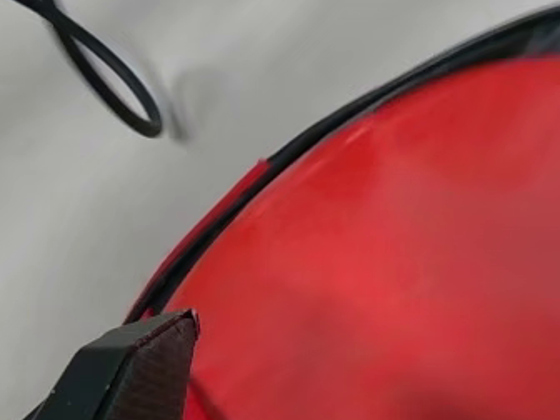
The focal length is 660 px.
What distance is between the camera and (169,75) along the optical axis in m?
0.297

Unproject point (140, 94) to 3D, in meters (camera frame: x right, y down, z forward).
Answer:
(-0.058, -0.048, 0.290)

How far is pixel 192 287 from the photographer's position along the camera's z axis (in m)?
0.185

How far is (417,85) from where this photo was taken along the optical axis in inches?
7.98

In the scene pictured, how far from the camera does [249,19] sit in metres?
0.300

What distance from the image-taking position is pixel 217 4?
0.318 meters

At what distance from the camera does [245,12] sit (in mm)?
304

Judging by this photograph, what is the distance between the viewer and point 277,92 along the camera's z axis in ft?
0.855

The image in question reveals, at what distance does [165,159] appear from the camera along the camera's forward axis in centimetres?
26.4

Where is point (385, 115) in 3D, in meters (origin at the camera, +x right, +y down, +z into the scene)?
(0.032, -0.028, 0.201)

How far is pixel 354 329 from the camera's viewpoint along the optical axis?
150 mm
